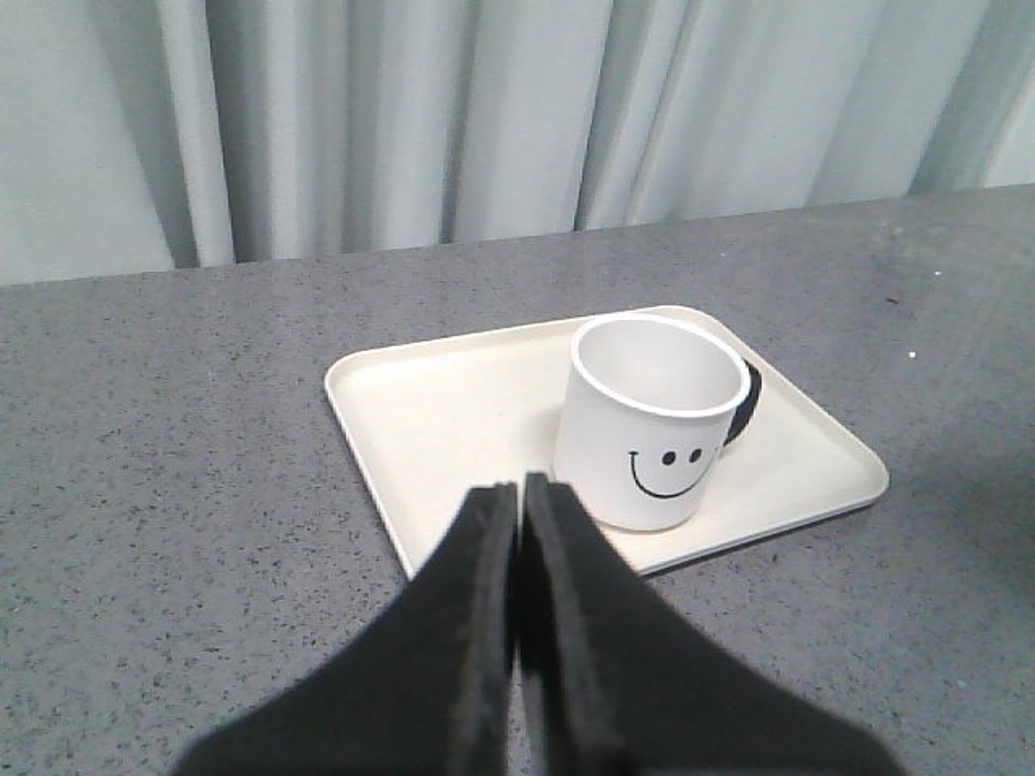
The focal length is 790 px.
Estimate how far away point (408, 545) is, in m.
0.392
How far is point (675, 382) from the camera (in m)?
0.452
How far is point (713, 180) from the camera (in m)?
0.810
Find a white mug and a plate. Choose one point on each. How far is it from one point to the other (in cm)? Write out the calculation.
White mug: at (634, 379), depth ≈ 46.1 cm
Plate: at (450, 416), depth ≈ 48.3 cm
Difference across the image ≈ 11.2 cm
Depth difference = 48.3 - 46.1 = 2.2 cm
Straight-line distance = √(difference across the image² + depth difference²) = √(11.2² + 2.2²) = 11.4 cm
